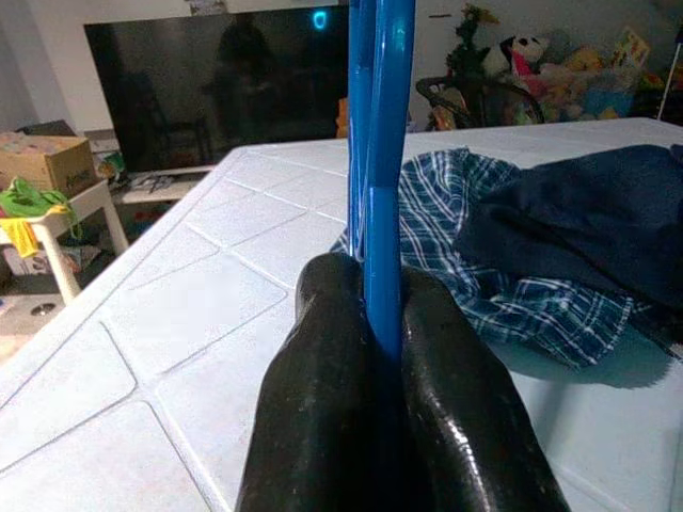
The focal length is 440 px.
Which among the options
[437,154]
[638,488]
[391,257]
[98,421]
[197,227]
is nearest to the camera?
[391,257]

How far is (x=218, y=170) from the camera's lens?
0.693 meters

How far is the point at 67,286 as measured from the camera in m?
1.588

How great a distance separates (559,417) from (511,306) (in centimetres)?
5.7

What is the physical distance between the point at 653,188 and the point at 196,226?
15.81 inches

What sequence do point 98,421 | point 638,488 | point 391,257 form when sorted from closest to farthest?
point 391,257
point 638,488
point 98,421

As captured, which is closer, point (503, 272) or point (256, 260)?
point (503, 272)

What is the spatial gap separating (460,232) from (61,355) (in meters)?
0.256

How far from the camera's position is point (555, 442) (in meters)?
0.199

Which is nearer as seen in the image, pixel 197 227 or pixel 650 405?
pixel 650 405

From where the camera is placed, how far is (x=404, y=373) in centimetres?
6.7

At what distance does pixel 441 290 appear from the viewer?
79 millimetres

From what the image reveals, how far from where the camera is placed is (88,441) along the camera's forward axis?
0.210 metres

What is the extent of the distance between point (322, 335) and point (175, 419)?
18.9 cm

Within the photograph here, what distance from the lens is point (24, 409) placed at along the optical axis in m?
0.230

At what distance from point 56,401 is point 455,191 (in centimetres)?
27.2

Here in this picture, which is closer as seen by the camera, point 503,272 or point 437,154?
point 503,272

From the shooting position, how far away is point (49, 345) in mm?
282

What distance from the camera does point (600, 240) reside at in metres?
0.224

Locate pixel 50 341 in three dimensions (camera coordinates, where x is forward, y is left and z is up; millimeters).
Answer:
(286, 196, -59)

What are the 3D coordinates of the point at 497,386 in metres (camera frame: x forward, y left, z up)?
(0.061, -0.021, -0.019)

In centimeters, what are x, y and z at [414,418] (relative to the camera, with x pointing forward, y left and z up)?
(6.2, -1.0, -2.4)

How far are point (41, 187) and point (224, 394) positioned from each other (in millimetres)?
1704
